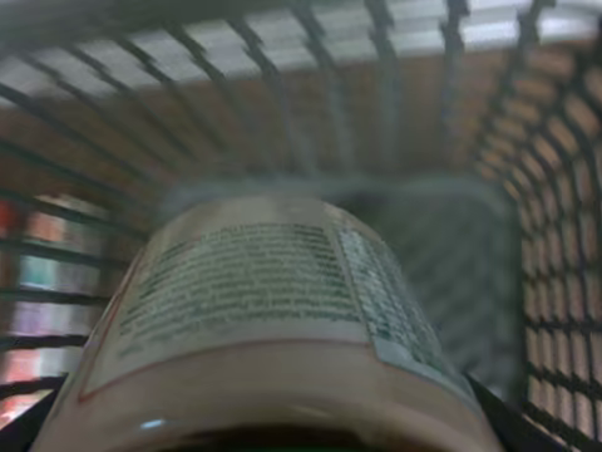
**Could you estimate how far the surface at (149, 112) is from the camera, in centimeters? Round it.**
31 centimeters.

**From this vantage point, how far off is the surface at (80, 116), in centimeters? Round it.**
31 centimeters.

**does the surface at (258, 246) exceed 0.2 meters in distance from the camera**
Nope.

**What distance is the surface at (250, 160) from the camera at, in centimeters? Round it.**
39 centimeters.

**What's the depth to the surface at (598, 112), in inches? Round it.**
9 inches.

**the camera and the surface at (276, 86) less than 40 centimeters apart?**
Yep.

